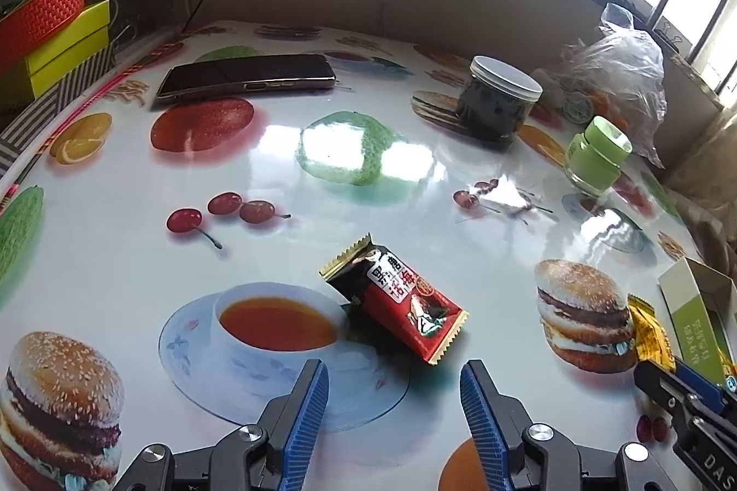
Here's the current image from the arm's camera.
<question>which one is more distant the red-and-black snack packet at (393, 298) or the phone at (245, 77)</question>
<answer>The phone.</answer>
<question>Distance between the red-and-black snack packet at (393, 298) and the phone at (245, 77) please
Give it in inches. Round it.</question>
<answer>9 inches.</answer>
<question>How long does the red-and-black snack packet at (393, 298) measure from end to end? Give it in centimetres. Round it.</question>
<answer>6 centimetres.</answer>
